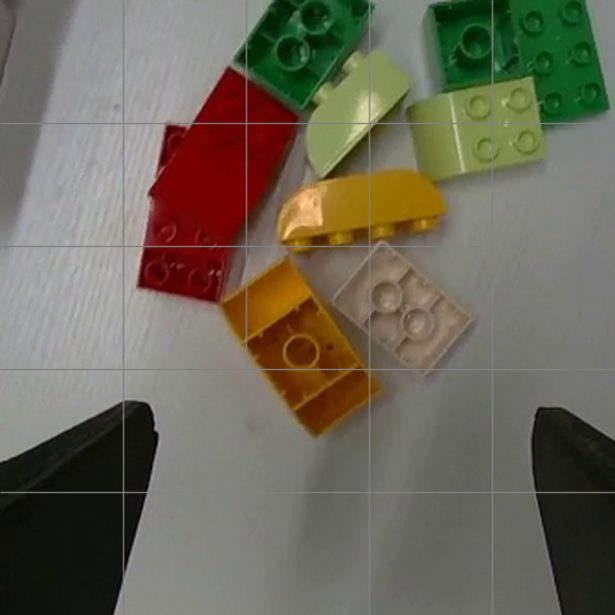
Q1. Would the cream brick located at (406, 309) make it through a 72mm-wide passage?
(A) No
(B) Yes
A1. (B)

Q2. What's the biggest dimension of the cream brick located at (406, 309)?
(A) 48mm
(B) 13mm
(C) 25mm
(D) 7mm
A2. (A)

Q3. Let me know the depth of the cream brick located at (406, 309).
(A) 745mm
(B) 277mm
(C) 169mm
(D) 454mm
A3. (B)

